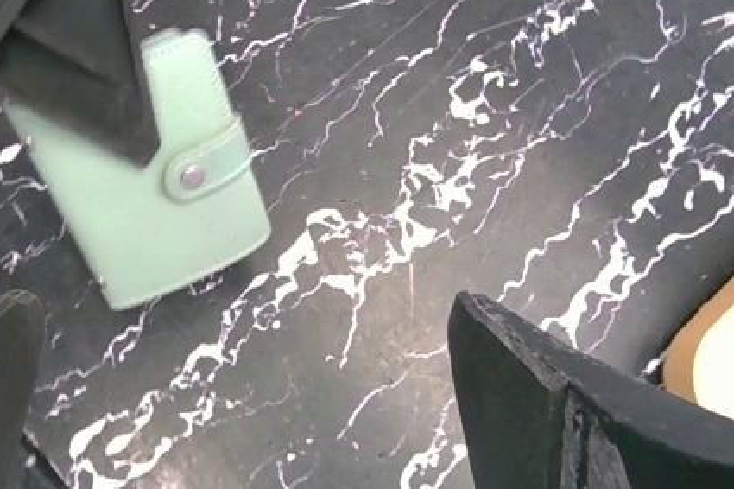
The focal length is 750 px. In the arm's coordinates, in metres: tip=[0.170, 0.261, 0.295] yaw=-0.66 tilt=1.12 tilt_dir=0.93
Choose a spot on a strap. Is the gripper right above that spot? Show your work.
Strap: at (206, 165)
Going straight down, the gripper lands at: (286, 372)
Gap right in the picture ≈ -0.028 m
Gap up in the picture ≈ 0.078 m
Picture right, in the arm's axes = (cos(yaw), sin(yaw)) = (cos(-0.66), sin(-0.66)) = (0.790, -0.613)
Picture up, in the arm's axes = (-sin(yaw), cos(yaw)) = (0.613, 0.790)
Move = gap right × picture right + gap up × picture up = -0.028 × (0.790, -0.613) + 0.078 × (0.613, 0.790) = (0.026, 0.079) m
New position = tip + move = (0.170, 0.261) + (0.026, 0.079) = (0.196, 0.340) m
Distance to move = √(0.026² + 0.079²) = 0.083 m
Lined up (within 0.02 m)? 0.083 ≥ 0.02, so no
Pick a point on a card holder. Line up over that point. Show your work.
Card holder: at (170, 216)
Going straight down, the gripper lands at: (286, 372)
Gap right in the picture ≈ -0.044 m
Gap up in the picture ≈ 0.060 m
Picture right, in the arm's axes = (cos(yaw), sin(yaw)) = (cos(-0.66), sin(-0.66)) = (0.790, -0.613)
Picture up, in the arm's axes = (-sin(yaw), cos(yaw)) = (0.613, 0.790)
Move = gap right × picture right + gap up × picture up = -0.044 × (0.790, -0.613) + 0.060 × (0.613, 0.790) = (0.002, 0.074) m
New position = tip + move = (0.170, 0.261) + (0.002, 0.074) = (0.172, 0.335) m
Distance to move = √(0.002² + 0.074²) = 0.074 m
Lined up before moving (within 0.02 m)? 0.074 ≥ 0.02, so no
